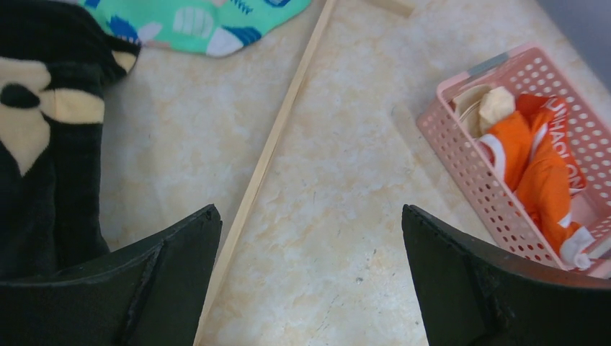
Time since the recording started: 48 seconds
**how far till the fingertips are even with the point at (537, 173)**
around 17.5 cm

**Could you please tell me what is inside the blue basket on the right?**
The basket on the right is actually pink, and it holds orange and white fabric items.

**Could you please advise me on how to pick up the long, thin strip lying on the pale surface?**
Please grip it gently across its narrow width and lift it slowly so that it doesn't bend or swing.

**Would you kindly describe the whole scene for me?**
The view looks down on a pale, mottled surface with a long, thin tan strip running across it. Dark fabric with cream patches lies on the left, teal patterned fabric is at the top, and a pink basket of orange and white fabric items is on the right. Two dark gripper fingers reach in from the bottom.

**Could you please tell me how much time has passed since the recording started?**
48 seconds have passed since the recording started.

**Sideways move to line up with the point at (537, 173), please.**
right 29.2 cm

